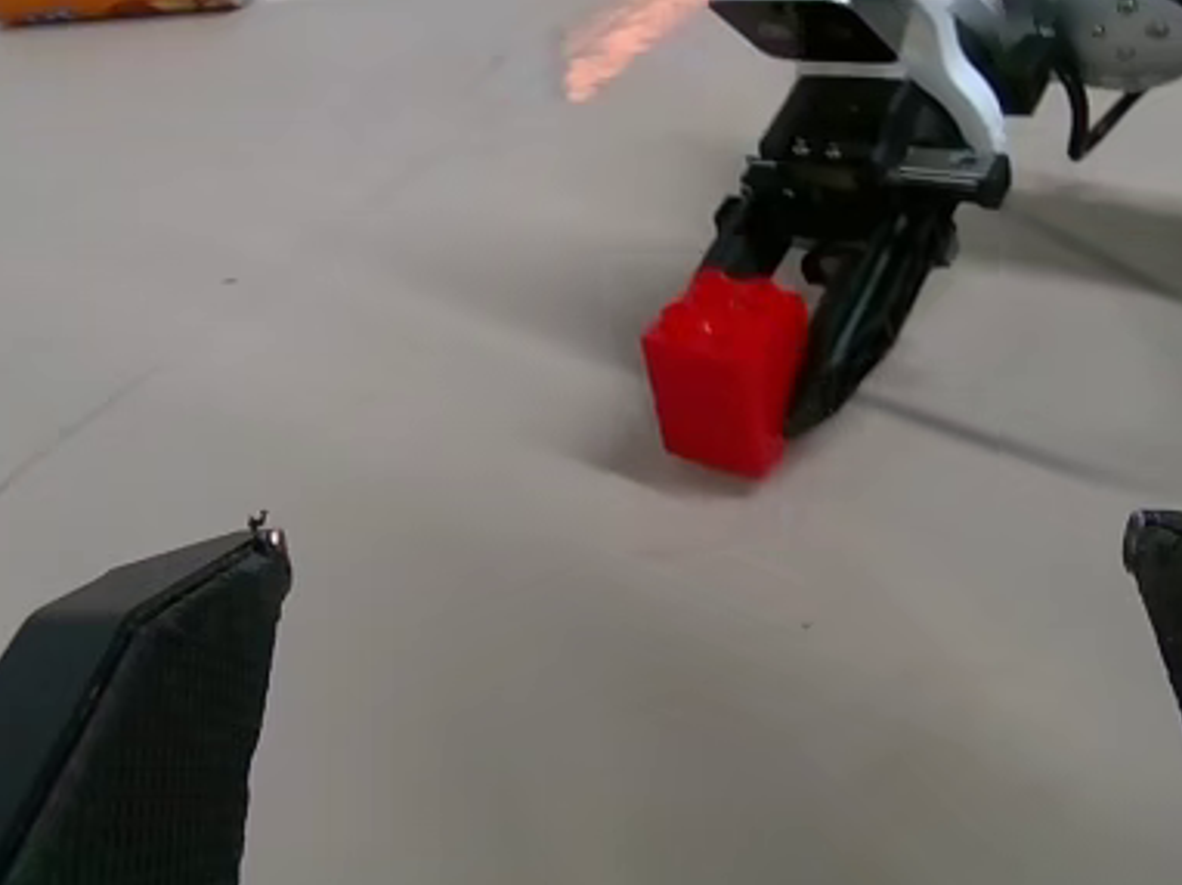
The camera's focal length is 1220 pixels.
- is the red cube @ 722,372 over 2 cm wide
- yes
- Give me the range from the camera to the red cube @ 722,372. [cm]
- Approximately 29 cm.
